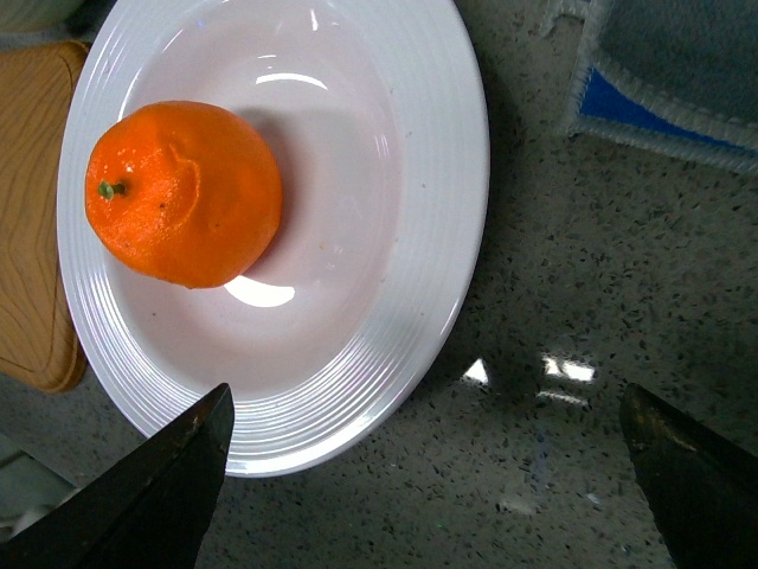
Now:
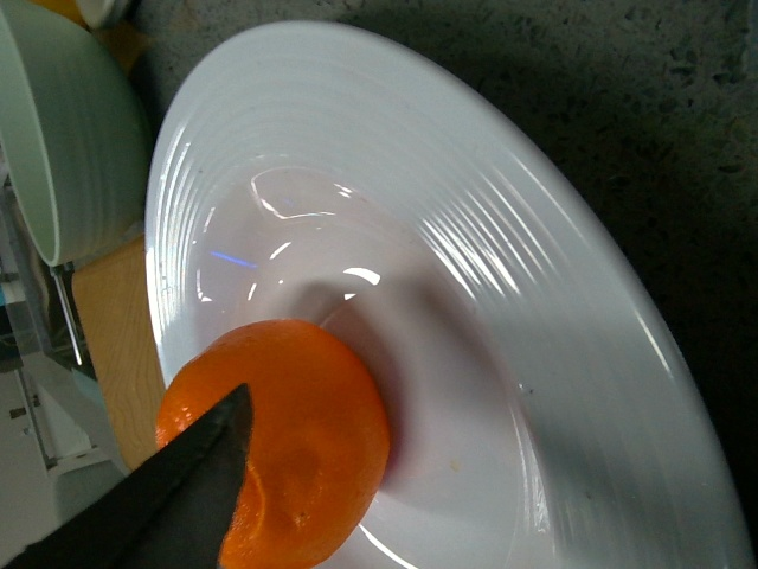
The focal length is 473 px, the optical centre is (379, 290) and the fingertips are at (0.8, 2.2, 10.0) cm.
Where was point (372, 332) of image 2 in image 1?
[291, 144]
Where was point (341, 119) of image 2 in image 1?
out of view
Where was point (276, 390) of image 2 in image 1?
[223, 137]
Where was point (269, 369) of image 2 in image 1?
[220, 123]
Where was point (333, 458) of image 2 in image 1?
[249, 198]
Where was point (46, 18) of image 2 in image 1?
out of view
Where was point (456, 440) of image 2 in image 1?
[331, 224]
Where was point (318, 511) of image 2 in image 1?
[228, 228]
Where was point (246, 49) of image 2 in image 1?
out of view
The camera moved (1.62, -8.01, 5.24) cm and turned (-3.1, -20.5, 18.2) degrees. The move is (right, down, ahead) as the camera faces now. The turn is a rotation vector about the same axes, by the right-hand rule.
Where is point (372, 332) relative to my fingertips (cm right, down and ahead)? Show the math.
In image 1: (291, 144)
Lens distortion: small
Corrected for the turn = (291, 144) rotated by (3.1, 20.5, -18.2) degrees = (414, 127)
Shift in y = 127 - 332 = -205 px
Pixels from centre = 127 - 290 = -163 px
Depth = (focal length · move down - pixels from centre · move ahead) / shift = (473 · (-8.01) - (-163) · 5.24) / (-205) = (-3788.73 - (-854.12)) / (-205) = -2934.61 / (-205) = 14.3 cm
Right of the camera = (x - centre x) · depth / focal length = (372 - 379) · 14.3 / 473 = -0.2 cm
Down from the camera = (y - centre y) · depth / focal length = (332 - 290) · 14.3 / 473 = 1.3 cm
From the fingertips = (right, down, depth) - fingertips = (-0.2, 1.3, 14.3) - (0.8, 2.2, 10.0) = (-1.0, -0.9, 4.3) cm
Between the fingers? no
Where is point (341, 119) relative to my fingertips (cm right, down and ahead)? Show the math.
In image 1: out of view, so can't triangulate
Estimated depth ≈ 9.4 cm
Right of the camera = (x - centre x) · depth / focal length = (341 - 379) · 9.4 / 473 = -0.8 cm
Down from the camera = (y - centre y) · depth / focal length = (119 - 290) · 9.4 / 473 = -3.4 cm
From the fingertips = (right, down, depth) - fingertips = (-0.8, -3.4, 9.4) - (0.8, 2.2, 10.0) = (-1.6, -5.6, -0.6) cm
Between the fingers? no
